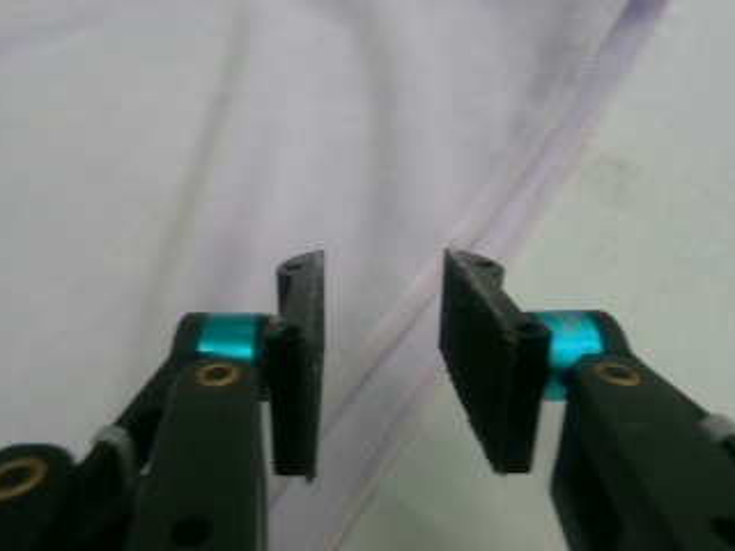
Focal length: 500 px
- How distant is the spot at pixel [554, 42] from the spot at pixel [559, 127]?
A: 457 millimeters B: 226 millimeters C: 112 millimeters D: 55 millimeters
- D
- Pick the farther one: the spot at pixel [58, 373] or the spot at pixel [559, 127].
A: the spot at pixel [559, 127] B: the spot at pixel [58, 373]
- A
- Find the difference in distance from the camera, the spot at pixel [44, 81] versus the spot at pixel [364, 444].
A: 52 millimeters B: 103 millimeters
- B
- Depth check: which is nearer the camera, the spot at pixel [292, 485] or the spot at pixel [554, 42]?
A: the spot at pixel [554, 42] B: the spot at pixel [292, 485]
- B
- I need to know: is the spot at pixel [159, 28] over 100 millimeters from the camera?
A: Yes B: No
- A
- Between the spot at pixel [364, 444] and the spot at pixel [292, 485], how far is it?
- 21 millimeters
